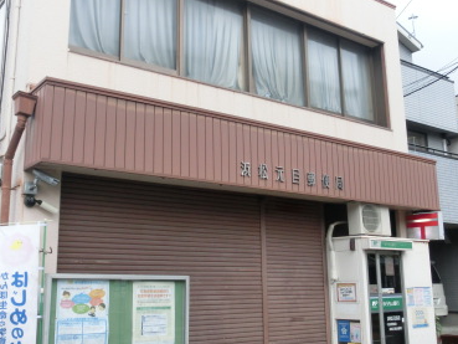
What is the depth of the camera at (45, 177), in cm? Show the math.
Edges: (31, 171), (59, 183)
Physical size ≈ 33.0 cm
Apparent size = sqrt((59 - 31)^2 + (183 - 171)^2) = 30 px
Focal length ≈ 550 px
Distance = focal length * physical size / apparent size = 550 * 33.0 / 30 = 605.0 cm
